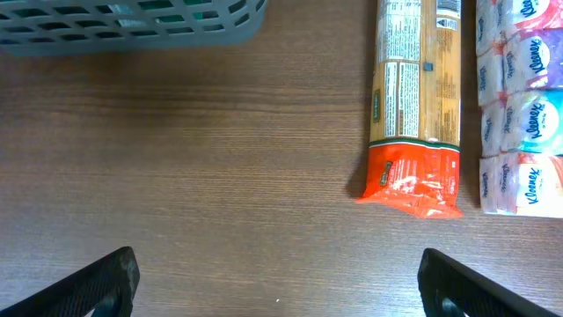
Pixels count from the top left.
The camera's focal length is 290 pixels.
If you nudge a selection box from the multicoloured pack @ (532, 127) to the orange pack @ (413, 167) on this image using arrow keys, do you press right or left? Left
To shift the view from the multicoloured pack @ (532, 127) toward the orange pack @ (413, 167), should the camera pan right or left? Left
